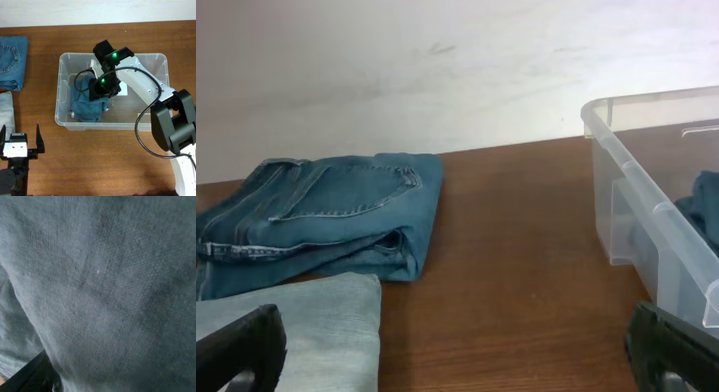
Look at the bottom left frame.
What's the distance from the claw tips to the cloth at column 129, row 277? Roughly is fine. approximately 49mm
